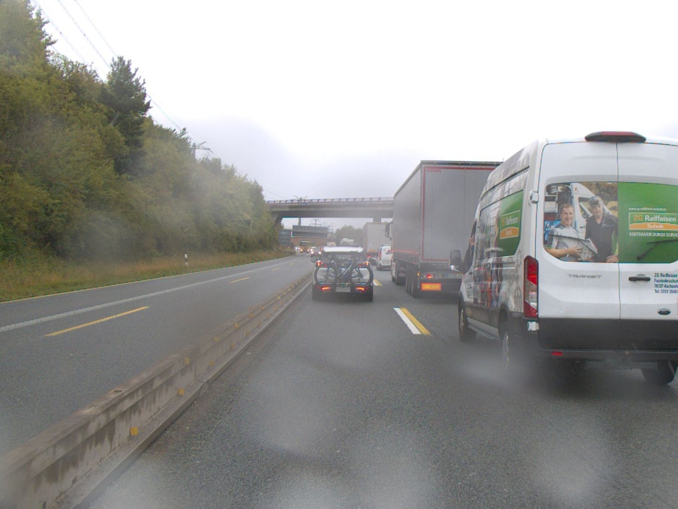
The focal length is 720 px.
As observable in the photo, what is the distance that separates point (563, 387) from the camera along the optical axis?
7.36 m

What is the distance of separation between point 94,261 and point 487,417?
32649 mm

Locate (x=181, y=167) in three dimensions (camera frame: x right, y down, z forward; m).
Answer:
(-16.25, -8.53, 75.00)

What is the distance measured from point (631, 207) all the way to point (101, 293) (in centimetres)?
1900

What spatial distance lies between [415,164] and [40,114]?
24.7 m

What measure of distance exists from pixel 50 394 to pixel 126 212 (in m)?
31.9

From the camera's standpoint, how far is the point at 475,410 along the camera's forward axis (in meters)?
7.02

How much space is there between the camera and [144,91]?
54639 millimetres

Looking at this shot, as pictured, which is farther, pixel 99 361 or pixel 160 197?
pixel 160 197

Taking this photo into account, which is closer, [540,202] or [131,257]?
[540,202]

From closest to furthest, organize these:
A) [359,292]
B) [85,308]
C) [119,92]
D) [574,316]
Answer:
[574,316] → [85,308] → [359,292] → [119,92]

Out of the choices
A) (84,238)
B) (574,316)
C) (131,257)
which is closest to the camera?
(574,316)

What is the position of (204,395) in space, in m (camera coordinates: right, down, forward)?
(-1.36, 1.35, 7.32)

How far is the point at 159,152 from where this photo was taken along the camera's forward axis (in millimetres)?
64933

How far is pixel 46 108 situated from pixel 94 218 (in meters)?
7.57

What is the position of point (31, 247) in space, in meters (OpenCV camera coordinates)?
(-12.05, -0.28, 28.70)

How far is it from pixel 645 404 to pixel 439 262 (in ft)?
43.9

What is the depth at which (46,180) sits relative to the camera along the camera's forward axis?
32474mm

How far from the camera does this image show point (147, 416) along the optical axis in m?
6.52

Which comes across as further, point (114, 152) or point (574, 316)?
point (114, 152)

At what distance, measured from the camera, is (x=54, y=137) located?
36519 millimetres

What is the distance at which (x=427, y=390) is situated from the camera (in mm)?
8016

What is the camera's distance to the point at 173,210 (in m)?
56.1
